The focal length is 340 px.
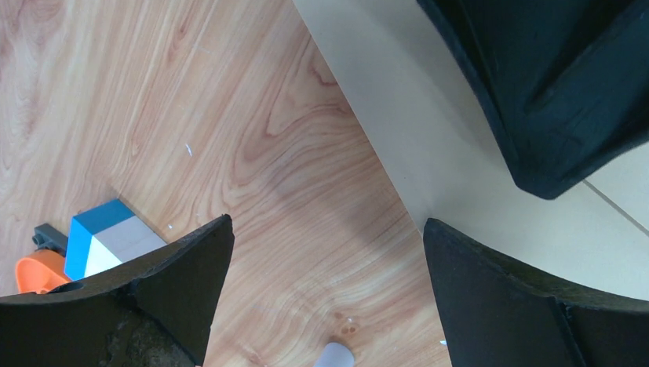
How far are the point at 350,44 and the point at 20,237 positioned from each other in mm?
387

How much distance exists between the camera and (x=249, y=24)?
15.5cm

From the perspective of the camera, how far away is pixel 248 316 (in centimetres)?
23.0

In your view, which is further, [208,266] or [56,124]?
[56,124]

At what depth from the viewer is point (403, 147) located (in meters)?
0.14

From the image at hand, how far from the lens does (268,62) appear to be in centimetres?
15.7

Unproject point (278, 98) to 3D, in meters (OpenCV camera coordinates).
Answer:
(-0.022, -0.040, 0.162)

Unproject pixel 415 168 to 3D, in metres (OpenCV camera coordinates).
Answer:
(0.039, -0.006, 0.145)

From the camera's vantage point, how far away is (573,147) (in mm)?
87

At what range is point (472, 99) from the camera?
126mm

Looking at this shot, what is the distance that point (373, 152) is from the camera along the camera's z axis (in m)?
0.15

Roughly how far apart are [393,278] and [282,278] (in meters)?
0.07

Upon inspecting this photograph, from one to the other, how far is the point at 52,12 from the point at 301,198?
19.1 cm

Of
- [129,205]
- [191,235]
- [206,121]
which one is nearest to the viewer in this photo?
[191,235]

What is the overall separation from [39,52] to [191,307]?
0.745 feet

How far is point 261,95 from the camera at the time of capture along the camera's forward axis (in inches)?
6.51

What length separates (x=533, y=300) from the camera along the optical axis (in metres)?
0.07

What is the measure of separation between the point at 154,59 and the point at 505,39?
178 millimetres

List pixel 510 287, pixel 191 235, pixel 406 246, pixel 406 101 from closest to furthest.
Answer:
1. pixel 510 287
2. pixel 191 235
3. pixel 406 101
4. pixel 406 246

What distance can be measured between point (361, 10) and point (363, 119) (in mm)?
43

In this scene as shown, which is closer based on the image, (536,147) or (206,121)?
(536,147)

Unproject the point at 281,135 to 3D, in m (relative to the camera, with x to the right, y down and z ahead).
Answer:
(-0.021, -0.024, 0.168)
